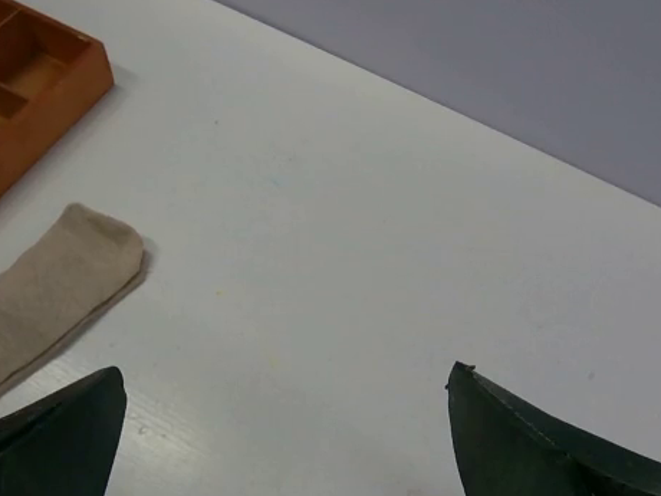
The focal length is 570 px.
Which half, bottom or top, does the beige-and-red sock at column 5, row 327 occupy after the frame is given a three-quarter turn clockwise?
bottom

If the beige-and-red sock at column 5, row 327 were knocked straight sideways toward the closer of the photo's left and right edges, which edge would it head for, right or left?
left

